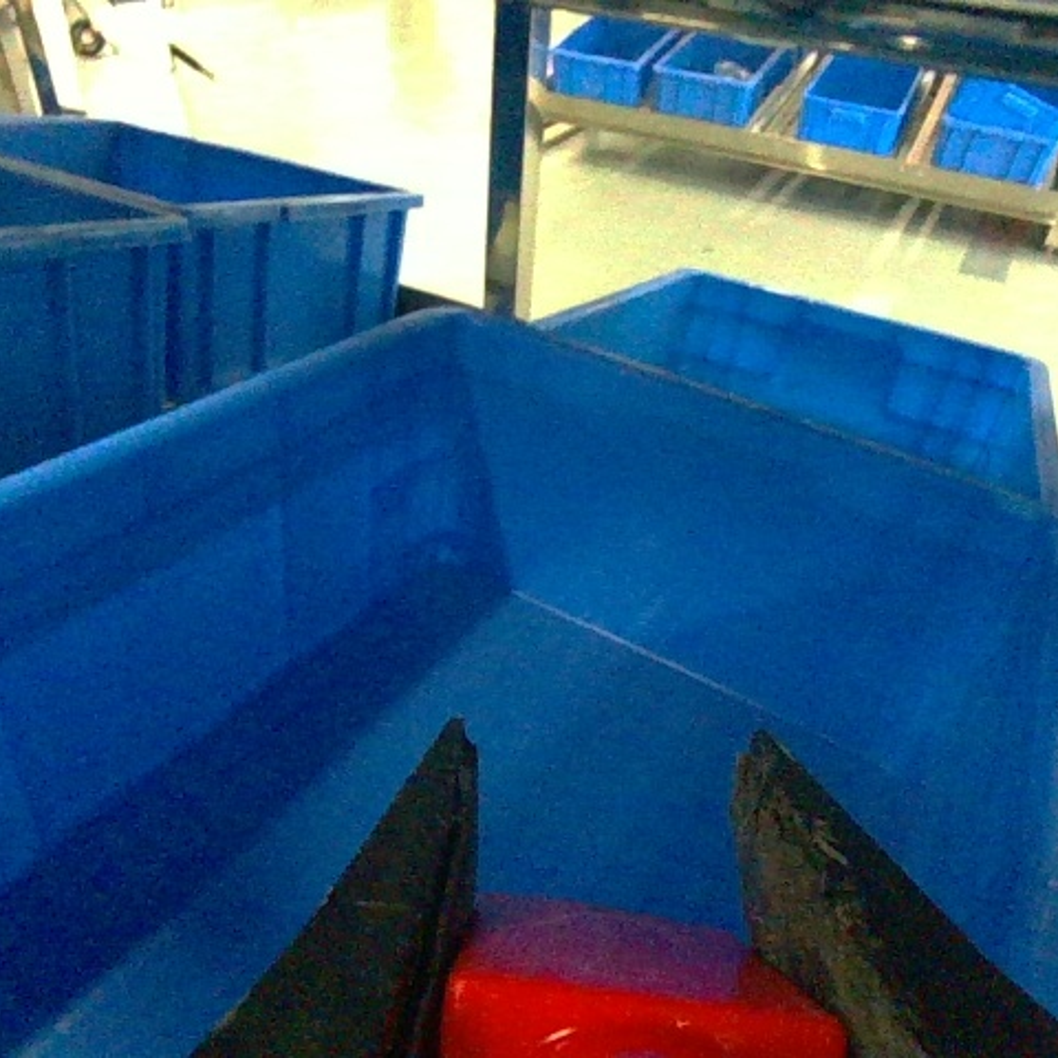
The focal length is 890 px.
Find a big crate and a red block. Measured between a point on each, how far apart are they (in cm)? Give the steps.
Big crate: at (16, 340), depth ~ 56.7 cm
Red block: at (560, 979), depth ~ 7.3 cm
Difference in the image plane ~ 36.8 cm
Depth difference = 56.7 - 7.3 = 49.4 cm
Distance = sqrt(difference in the image plane**2 + depth difference**2) = sqrt(36.8**2 + 49.4**2) = 61.6 cm
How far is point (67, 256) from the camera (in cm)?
58.0
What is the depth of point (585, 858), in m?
0.395
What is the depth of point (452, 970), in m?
0.077
